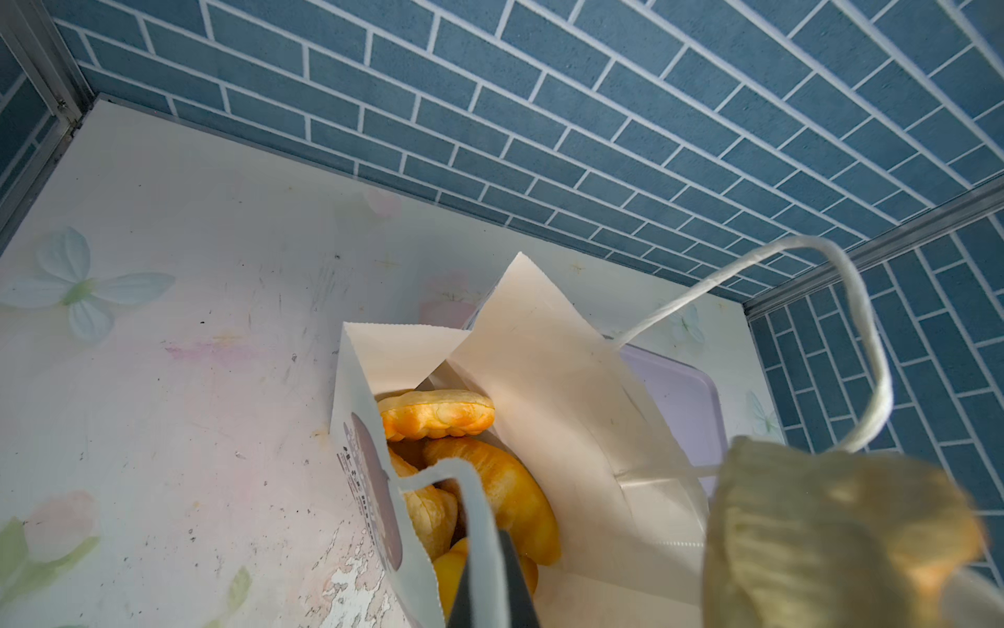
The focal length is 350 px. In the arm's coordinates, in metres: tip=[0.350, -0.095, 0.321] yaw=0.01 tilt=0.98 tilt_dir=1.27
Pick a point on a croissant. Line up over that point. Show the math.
Croissant: pixel (437, 413)
Where the gripper would land: (354, 528)
Gap right in the picture ≈ 0.026 m
Gap up in the picture ≈ 0.069 m
Picture right, in the arm's axes = (cos(yaw), sin(yaw)) = (cos(0.01), sin(0.01)) = (1.000, 0.010)
Picture up, in the arm's axes = (-sin(yaw), cos(yaw)) = (-0.010, 1.000)
Move = gap right × picture right + gap up × picture up = 0.026 × (1.000, 0.010) + 0.069 × (-0.010, 1.000) = (0.025, 0.069) m
Goal = tip + move = (0.350, -0.095) + (0.025, 0.069) = (0.375, -0.026) m
Length of the move = √(0.025² + 0.069²) = 0.073 m
Lined up already (within 0.02 m)? 0.073 ≥ 0.02, so no
